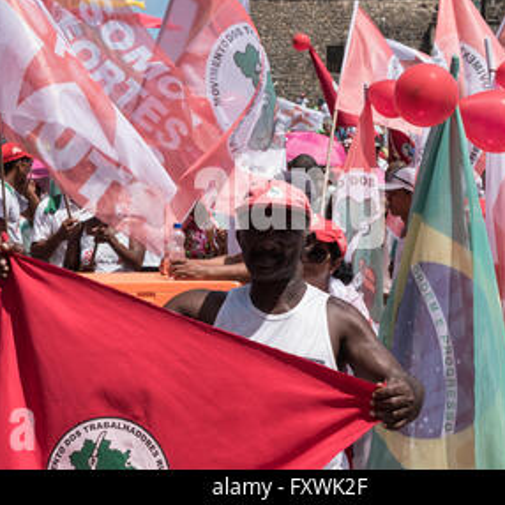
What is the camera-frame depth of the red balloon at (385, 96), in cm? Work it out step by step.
Edges: (384, 79), (384, 117)
True size across the line of sight: about 21.8 cm
Size in the image = 117 - 79 = 38 px
Focal length: about 1200 px
Depth = focal length * true size / size in the image = 1200 * 21.8 / 38 = 688.4 cm
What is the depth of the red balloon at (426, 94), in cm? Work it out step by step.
Edges: (394, 94), (459, 94)
True size across the line of sight: about 25.3 cm
Size in the image = 459 - 394 = 65 px
Depth = focal length * true size / size in the image = 1200 * 25.3 / 65 = 467.1 cm
